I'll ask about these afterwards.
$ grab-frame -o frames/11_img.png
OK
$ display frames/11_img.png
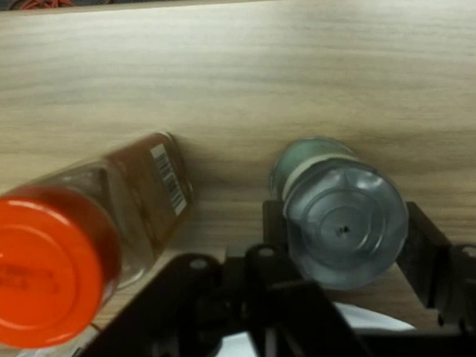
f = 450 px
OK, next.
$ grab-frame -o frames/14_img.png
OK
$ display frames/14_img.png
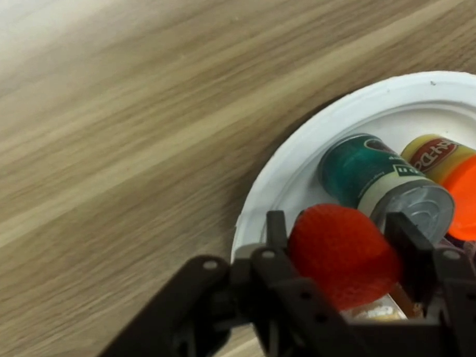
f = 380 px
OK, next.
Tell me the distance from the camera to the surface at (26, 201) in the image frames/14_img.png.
8 inches.
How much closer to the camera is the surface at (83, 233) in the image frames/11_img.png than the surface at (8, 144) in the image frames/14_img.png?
3 inches.
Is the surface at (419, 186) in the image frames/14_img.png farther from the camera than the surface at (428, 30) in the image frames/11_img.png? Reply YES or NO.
NO.
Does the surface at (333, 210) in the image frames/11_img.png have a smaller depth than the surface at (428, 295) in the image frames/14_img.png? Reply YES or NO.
NO.
